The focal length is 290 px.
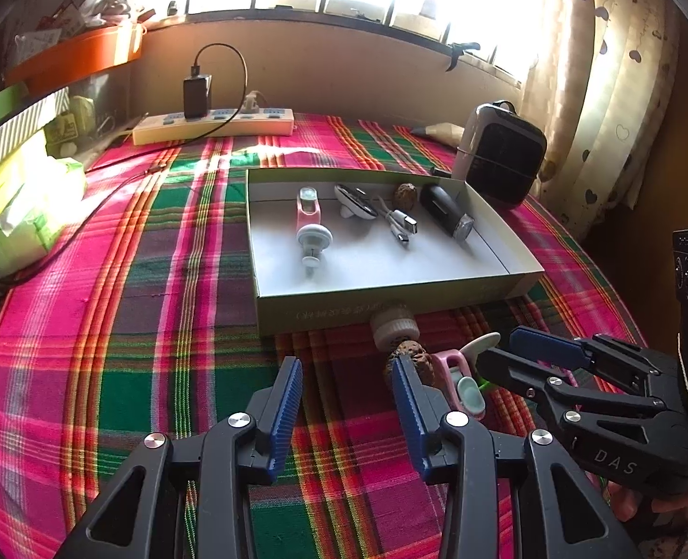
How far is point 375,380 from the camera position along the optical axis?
0.160m

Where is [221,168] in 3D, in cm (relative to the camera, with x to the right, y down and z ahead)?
(-13.6, -12.5, 29.0)

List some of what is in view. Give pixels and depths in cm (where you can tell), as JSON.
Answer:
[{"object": "loose walnut", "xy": [412, 350]}, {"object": "ribbed white cap", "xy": [393, 325], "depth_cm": 15.7}]

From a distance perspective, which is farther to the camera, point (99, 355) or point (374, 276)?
point (374, 276)

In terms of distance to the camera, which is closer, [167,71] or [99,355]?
[99,355]

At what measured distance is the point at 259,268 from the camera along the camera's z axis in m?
0.197

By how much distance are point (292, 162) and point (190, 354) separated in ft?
0.831

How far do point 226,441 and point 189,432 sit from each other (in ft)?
0.253

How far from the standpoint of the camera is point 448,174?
1.238ft

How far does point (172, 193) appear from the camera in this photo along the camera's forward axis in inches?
9.59

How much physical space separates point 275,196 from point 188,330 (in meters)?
0.147

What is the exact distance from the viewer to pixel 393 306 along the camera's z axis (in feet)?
0.547

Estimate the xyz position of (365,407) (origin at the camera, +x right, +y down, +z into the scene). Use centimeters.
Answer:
(1.2, 6.9, 14.7)

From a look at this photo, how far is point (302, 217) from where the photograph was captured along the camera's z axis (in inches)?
8.48

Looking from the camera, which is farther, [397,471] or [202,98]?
[202,98]

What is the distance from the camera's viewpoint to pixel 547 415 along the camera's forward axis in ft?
0.304

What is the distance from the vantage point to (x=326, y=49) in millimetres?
448

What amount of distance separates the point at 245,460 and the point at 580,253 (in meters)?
0.504
